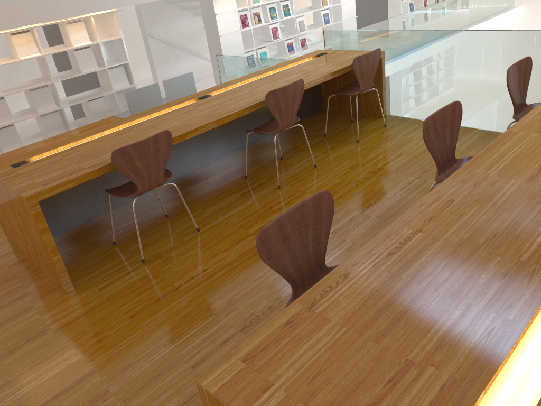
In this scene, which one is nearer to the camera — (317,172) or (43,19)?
(317,172)

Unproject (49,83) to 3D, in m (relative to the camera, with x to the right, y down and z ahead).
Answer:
(-2.74, -1.48, 5.80)

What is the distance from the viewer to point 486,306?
3.90 feet

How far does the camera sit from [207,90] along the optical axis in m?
3.77

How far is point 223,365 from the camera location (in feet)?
3.73

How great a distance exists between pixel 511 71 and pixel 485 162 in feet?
3.93

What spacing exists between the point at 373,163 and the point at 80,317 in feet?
7.43

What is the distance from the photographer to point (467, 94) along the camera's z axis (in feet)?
12.4

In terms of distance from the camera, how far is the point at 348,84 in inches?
178

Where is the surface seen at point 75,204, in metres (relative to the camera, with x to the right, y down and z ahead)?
(-1.35, 0.01, 3.24)

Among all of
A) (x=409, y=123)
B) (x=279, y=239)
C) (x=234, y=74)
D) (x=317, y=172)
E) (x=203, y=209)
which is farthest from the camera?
(x=234, y=74)

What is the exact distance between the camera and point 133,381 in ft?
6.37

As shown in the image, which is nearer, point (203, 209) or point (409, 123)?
point (203, 209)

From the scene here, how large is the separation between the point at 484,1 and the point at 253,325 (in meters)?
12.0

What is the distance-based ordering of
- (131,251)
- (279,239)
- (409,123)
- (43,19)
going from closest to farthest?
(279,239)
(131,251)
(409,123)
(43,19)

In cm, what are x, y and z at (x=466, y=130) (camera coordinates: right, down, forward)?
(161, -59, 383)

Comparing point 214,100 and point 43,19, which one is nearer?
point 214,100

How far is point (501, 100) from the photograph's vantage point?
359 centimetres

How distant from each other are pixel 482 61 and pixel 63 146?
308 centimetres

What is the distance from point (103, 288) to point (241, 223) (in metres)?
0.91

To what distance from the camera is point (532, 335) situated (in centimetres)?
111

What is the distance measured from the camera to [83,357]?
2115mm

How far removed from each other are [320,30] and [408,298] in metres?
13.9
